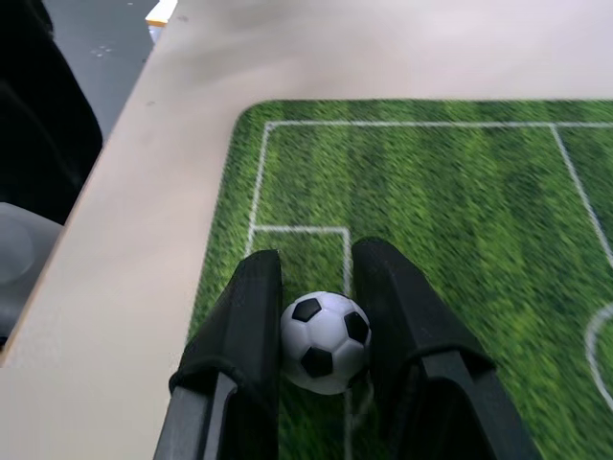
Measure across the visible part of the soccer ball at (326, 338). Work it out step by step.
Physical span ≈ 2.1 cm
Edge pixels: (326, 291), (326, 395)
Span in pixels = 395 - 291 = 104 px
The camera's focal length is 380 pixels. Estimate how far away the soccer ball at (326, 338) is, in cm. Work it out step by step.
Depth = focal length * physical span / span in pixels = 380 * 2.1 / 104 = 7.7 cm
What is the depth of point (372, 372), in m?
0.079
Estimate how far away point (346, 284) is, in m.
0.112
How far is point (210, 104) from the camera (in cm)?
16.3
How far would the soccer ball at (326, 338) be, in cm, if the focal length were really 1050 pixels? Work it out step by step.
Depth = focal length * physical span / span in pixels = 1050 * 2.1 / 104 = 21.2 cm
